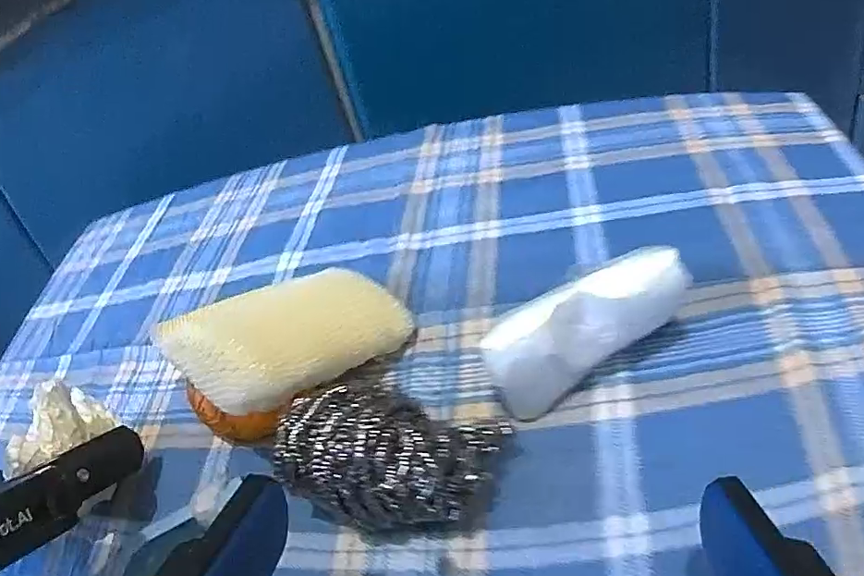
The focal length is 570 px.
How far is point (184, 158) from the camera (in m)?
0.491
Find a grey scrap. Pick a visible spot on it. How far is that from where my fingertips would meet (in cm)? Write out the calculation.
Where the fingertips would meet: at (501, 483), depth ≈ 12.9 cm
Grey scrap: at (362, 451), depth ≈ 15.0 cm
Ahead = object depth - fingertip depth = 15.0 - 12.9 = 2.1 cm
Right of the fingertips ≈ -3.8 cm
Down from the fingertips ≈ -0.2 cm
Distance = sqrt(ahead^2 + right^2 + down^2) = sqrt(2.1^2 + (-3.8)^2 + (-0.2)^2) = 4.3 cm
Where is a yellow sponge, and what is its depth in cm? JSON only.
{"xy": [260, 347], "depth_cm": 17.0}
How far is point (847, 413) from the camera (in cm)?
16.2
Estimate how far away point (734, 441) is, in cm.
16.6
